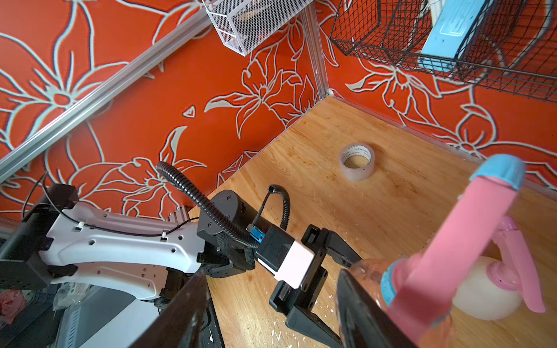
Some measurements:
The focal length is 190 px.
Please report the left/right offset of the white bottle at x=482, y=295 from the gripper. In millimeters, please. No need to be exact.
Approximately 293 mm right.
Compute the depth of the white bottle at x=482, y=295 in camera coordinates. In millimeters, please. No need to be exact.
Close to 273 mm.
